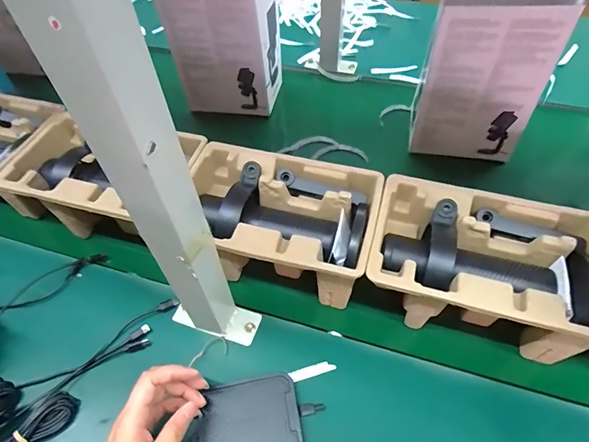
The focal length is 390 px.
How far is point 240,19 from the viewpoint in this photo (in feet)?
1.862

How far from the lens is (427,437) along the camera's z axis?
0.406 meters

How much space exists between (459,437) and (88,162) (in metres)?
0.538

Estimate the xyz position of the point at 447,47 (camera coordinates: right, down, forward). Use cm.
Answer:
(18.7, -21.2, 47.5)

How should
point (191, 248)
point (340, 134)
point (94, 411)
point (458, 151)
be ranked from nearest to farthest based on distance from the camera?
1. point (191, 248)
2. point (94, 411)
3. point (458, 151)
4. point (340, 134)

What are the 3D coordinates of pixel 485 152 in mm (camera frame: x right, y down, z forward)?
(289, -104, 588)

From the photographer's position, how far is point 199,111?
0.689 m

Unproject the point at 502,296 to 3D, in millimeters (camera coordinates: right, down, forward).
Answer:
(192, 70, 360)

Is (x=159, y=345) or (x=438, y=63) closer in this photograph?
(x=159, y=345)

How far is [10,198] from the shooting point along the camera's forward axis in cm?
52.3

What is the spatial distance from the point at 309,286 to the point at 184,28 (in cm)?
42.5

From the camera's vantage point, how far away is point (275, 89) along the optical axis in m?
0.699

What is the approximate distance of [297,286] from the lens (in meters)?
0.501

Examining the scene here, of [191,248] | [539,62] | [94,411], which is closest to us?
[191,248]

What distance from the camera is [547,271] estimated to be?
16.51 inches

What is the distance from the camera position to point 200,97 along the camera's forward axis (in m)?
0.668

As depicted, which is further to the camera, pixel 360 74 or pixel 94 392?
pixel 360 74

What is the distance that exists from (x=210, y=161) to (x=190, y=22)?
239 mm

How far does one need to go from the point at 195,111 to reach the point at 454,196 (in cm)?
46.3

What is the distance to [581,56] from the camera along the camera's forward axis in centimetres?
75.9

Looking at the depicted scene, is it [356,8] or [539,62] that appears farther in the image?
[356,8]

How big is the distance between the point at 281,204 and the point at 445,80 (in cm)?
27.2

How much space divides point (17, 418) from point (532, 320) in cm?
50.8
